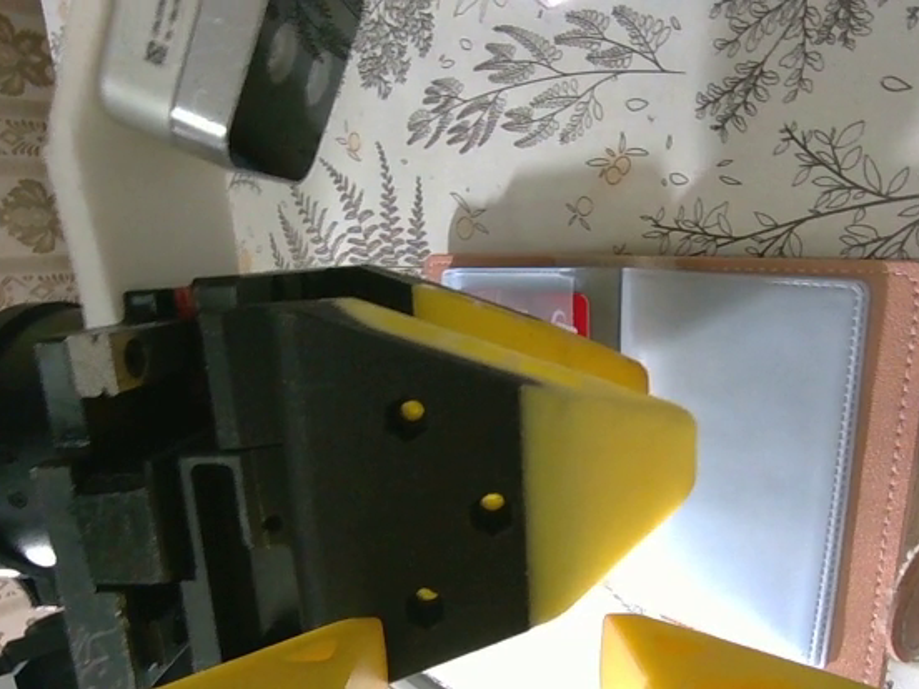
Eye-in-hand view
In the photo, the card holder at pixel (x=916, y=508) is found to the right of the gripper.
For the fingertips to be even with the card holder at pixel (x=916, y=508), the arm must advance 5 cm.
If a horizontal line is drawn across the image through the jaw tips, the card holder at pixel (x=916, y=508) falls above it.
